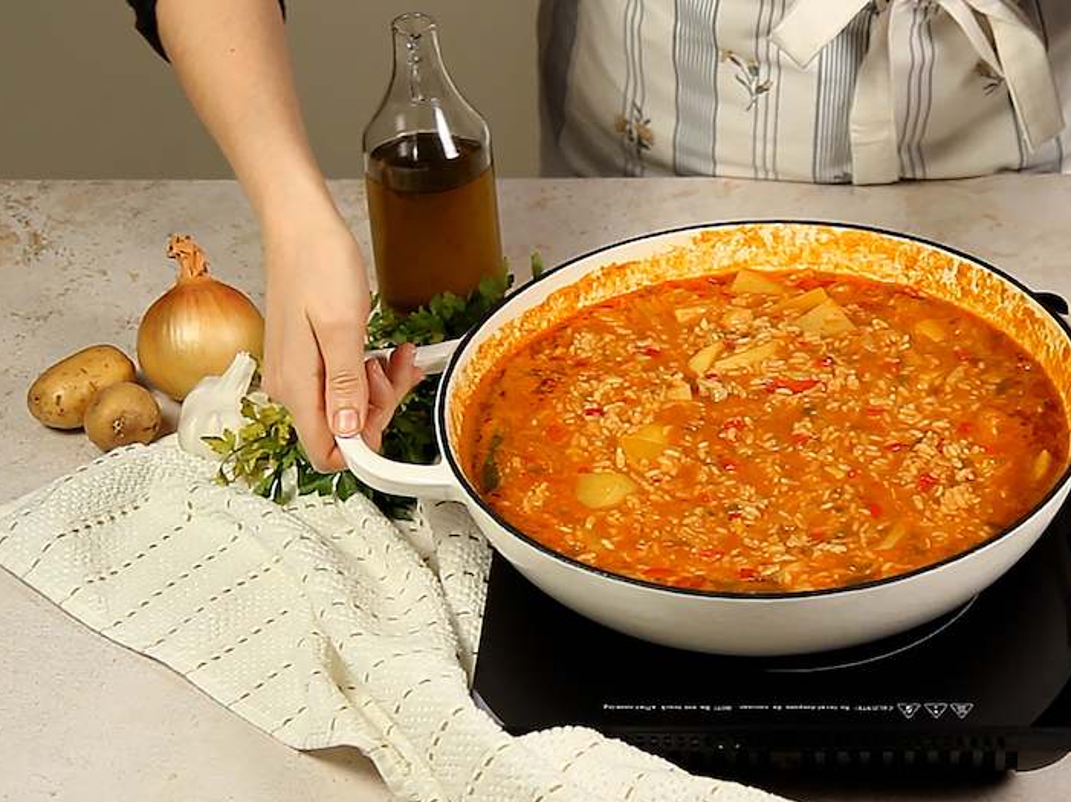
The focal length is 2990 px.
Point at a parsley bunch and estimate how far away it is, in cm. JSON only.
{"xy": [404, 436], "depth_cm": 147.3}
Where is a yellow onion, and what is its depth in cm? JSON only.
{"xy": [196, 326], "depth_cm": 157.7}
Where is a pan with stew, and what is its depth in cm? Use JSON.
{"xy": [766, 436], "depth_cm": 142.6}
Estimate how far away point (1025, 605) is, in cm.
136.2
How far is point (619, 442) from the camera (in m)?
1.421
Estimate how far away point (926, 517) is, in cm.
137.5
